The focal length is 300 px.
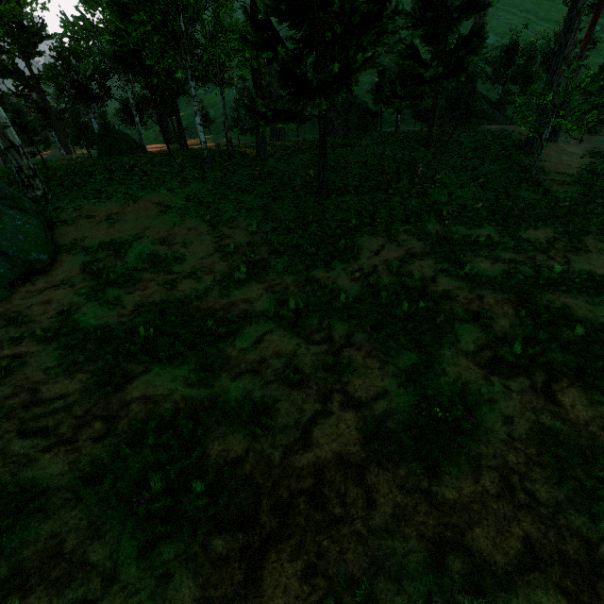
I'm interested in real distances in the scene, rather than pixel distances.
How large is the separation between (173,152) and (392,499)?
30024 millimetres

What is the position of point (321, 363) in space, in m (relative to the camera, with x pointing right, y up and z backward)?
(0.45, -1.43, -6.99)

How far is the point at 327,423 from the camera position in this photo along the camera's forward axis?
5730mm

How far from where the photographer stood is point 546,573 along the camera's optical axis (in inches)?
147

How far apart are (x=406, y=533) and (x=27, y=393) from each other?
309 inches

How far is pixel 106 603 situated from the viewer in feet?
12.1

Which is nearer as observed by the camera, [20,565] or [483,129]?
[20,565]

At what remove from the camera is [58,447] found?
5414mm

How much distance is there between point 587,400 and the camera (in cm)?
573

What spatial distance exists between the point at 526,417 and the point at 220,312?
7782mm

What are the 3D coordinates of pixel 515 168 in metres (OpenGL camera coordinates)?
(14.19, 8.86, -20.05)

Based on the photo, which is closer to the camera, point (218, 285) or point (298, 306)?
point (298, 306)

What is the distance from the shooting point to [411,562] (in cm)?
394

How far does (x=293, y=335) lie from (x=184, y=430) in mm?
3464

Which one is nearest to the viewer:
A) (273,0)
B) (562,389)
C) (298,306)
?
(562,389)

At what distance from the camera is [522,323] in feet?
25.3

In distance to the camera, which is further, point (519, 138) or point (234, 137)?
point (234, 137)

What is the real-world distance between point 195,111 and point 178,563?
1990cm

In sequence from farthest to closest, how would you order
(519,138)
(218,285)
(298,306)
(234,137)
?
(234,137), (519,138), (218,285), (298,306)

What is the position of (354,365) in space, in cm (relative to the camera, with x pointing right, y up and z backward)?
(118, -144, -681)

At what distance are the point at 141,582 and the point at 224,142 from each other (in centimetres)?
3978

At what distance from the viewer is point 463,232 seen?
44.7 feet

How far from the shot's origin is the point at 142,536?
14.0 feet
